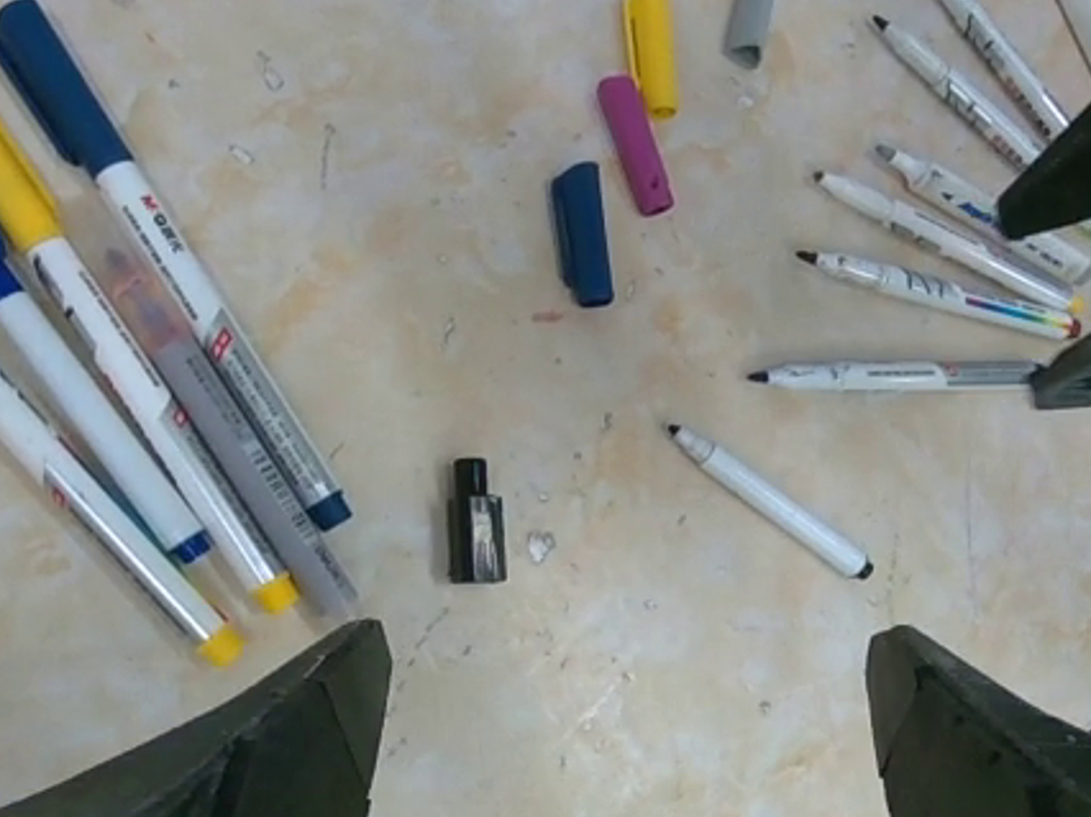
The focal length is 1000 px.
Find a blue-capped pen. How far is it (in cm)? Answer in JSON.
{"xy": [29, 47], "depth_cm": 22.9}
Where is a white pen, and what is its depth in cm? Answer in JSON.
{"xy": [723, 469], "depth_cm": 30.8}
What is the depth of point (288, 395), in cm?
25.7
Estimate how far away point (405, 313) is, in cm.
27.4
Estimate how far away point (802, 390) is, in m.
0.34
